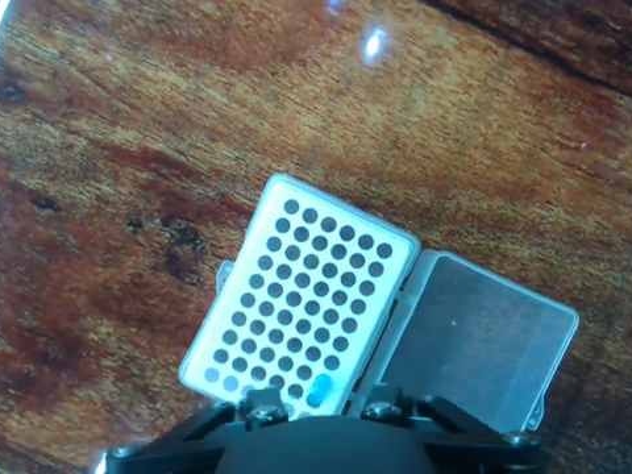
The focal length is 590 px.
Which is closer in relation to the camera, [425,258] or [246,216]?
[425,258]

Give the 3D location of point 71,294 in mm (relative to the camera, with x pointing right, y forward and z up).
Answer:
(-149, 369, -35)

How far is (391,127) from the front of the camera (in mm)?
358

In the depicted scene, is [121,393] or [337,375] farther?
[121,393]

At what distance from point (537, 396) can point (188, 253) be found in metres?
0.22

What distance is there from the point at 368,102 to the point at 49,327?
0.779 feet

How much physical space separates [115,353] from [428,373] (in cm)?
19.0

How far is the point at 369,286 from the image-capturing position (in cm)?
30.2

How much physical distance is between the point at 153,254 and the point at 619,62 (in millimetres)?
303

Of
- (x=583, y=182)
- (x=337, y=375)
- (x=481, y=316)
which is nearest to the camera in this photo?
(x=337, y=375)

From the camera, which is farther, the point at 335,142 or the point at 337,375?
the point at 335,142

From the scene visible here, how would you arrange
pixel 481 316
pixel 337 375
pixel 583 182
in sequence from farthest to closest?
pixel 583 182, pixel 481 316, pixel 337 375

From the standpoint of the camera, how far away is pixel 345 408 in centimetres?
30.6

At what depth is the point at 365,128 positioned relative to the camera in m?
0.36

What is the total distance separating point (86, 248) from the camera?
0.37 meters

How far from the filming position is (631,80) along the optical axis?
13.77 inches

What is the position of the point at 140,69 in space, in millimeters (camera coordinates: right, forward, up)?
(-107, 365, 102)

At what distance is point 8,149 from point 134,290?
11.5 cm

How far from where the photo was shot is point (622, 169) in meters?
0.35

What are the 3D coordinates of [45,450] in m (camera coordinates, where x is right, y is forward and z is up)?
(-0.165, 0.371, -0.130)

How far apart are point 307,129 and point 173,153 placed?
0.272 feet

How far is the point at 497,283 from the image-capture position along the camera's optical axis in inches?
12.66

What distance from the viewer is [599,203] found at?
0.35m
